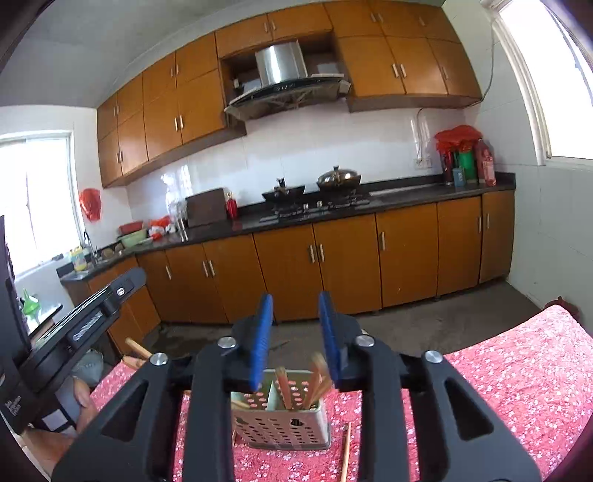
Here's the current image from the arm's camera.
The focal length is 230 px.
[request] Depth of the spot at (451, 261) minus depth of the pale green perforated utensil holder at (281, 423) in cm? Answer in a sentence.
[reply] The gap is 105 cm.
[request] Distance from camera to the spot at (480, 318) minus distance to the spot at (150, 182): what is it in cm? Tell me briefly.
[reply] Something like -97 cm.
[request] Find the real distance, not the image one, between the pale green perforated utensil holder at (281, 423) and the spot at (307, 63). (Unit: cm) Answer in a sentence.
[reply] I'd say 215 cm.
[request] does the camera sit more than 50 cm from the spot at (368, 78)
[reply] Yes.
